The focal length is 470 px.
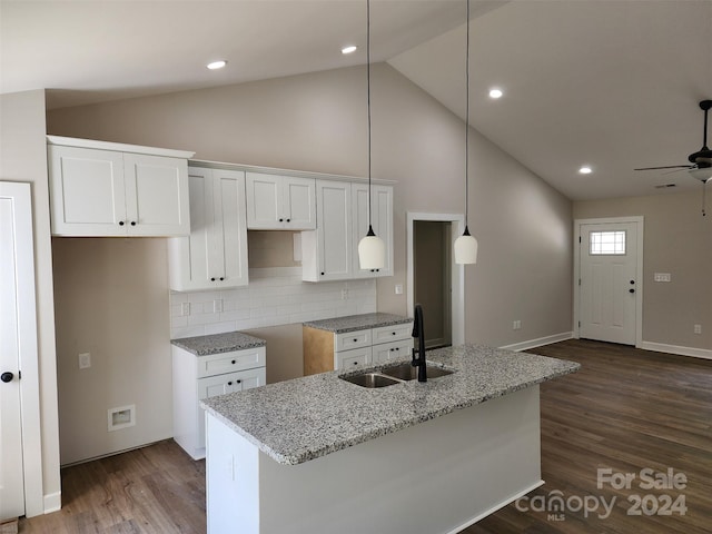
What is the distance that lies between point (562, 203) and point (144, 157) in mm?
6645

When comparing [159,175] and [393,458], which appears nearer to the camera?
[393,458]

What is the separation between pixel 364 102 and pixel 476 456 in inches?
152

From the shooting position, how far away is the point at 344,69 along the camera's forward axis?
4.98 metres

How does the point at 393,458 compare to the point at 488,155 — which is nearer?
the point at 393,458

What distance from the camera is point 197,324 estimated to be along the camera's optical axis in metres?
4.04

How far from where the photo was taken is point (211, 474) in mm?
2295

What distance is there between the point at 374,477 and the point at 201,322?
91.9 inches

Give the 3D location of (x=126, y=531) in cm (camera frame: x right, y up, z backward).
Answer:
(-134, -154, -272)

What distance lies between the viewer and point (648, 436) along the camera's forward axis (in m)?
3.95

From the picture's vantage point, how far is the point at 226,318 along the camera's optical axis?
4207 millimetres

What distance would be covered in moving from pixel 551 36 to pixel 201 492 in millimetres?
4704

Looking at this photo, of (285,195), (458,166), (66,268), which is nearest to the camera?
(66,268)

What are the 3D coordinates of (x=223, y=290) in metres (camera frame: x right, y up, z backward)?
(-1.18, -0.21, -4.16)

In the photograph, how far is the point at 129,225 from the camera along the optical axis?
3.21 metres

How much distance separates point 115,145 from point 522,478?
3.48 metres

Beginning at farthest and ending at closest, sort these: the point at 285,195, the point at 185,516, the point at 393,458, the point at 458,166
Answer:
the point at 458,166 > the point at 285,195 > the point at 185,516 > the point at 393,458

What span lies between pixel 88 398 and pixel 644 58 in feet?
18.1

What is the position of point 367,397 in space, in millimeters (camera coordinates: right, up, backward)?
(57, -634, -2273)

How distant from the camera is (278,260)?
454 cm

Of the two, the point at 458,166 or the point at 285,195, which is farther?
the point at 458,166

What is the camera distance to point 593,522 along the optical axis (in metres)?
2.77

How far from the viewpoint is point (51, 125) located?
3.36 metres
